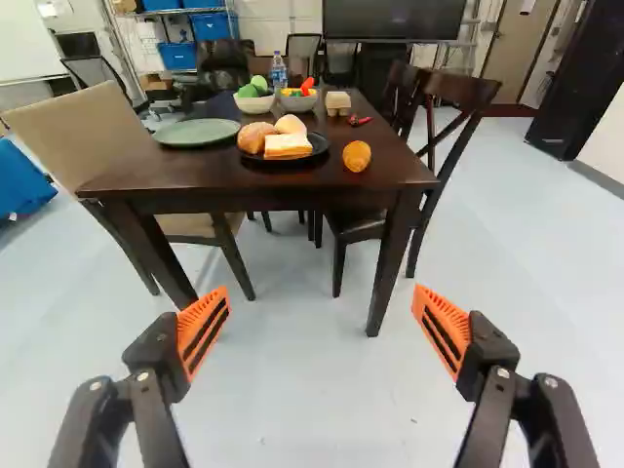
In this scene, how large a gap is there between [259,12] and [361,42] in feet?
4.575

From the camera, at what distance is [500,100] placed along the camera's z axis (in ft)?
14.961

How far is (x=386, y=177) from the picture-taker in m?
0.525

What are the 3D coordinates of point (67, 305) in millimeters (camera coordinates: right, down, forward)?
(-1250, 303, 1107)

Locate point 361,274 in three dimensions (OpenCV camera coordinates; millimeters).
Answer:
(209, 163, 1248)

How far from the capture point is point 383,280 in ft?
2.524

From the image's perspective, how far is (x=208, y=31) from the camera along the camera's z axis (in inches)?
103.83

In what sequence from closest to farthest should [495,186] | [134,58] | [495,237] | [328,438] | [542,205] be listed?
[328,438] < [495,237] < [542,205] < [495,186] < [134,58]

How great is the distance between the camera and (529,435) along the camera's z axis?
0.098m

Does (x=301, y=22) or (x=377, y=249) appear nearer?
(x=377, y=249)

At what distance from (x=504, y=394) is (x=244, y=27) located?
4252 mm

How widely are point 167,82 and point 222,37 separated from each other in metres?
1.376

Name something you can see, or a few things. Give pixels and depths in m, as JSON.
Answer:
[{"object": "dark table", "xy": [323, 184], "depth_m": 0.502}, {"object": "golden-brown croissant", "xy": [358, 155], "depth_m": 0.539}, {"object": "bottle", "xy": [279, 71], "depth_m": 0.932}, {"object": "small carton", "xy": [338, 102], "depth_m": 0.898}, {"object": "black plate", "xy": [255, 159], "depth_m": 0.569}, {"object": "empty grey-green plate", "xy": [197, 132], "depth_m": 0.744}]

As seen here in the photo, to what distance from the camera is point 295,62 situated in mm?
1377

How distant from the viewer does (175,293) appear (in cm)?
72.4

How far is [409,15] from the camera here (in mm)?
2598

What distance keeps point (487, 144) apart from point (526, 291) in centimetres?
242.0

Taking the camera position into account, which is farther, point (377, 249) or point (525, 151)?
point (525, 151)
